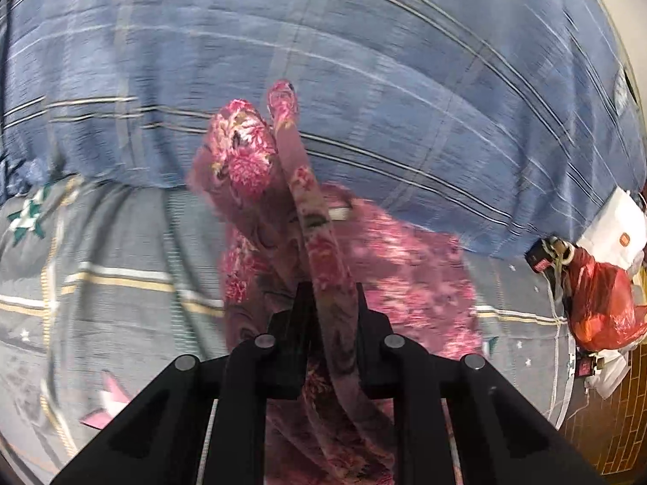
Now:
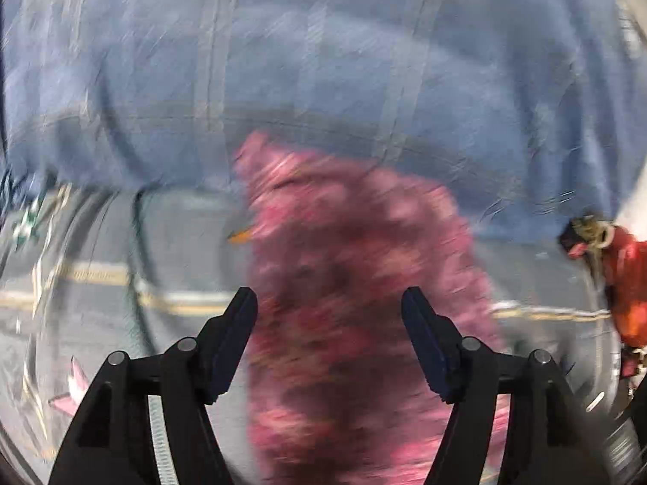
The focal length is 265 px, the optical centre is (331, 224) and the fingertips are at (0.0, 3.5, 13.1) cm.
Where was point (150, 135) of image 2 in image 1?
[191, 140]
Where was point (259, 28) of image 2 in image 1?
[335, 60]
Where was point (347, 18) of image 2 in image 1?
[408, 70]
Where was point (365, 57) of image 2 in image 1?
[413, 105]
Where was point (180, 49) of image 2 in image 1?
[251, 60]
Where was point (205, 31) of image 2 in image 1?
[281, 48]
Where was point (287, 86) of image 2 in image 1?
[347, 118]
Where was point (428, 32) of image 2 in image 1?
[465, 90]
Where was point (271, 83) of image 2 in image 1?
[334, 112]
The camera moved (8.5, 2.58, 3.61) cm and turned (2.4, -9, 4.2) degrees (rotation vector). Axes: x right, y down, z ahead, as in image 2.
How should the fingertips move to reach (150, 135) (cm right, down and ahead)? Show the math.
Match in image 1: (191, 140)
Lens distortion: too large to triangulate
Depth by eye ≈ 21.1 cm
Right of the camera ≈ -18.3 cm
Down from the camera ≈ -9.0 cm
From the fingertips = (right, down, depth) - fingertips = (-18.3, -9.0, 21.1) - (0.0, 3.5, 13.1) = (-18.3, -12.5, 8.0) cm
Between the fingers? no
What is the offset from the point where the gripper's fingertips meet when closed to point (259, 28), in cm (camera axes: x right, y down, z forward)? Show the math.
Match in image 1: (335, 60)
Lens distortion: too large to triangulate
Depth by eye ≈ 17.3 cm
Right of the camera ≈ -6.1 cm
Down from the camera ≈ -16.5 cm
From the fingertips = (right, down, depth) - fingertips = (-6.1, -16.5, 17.3) - (0.0, 3.5, 13.1) = (-6.1, -20.0, 4.2) cm
Between the fingers? no
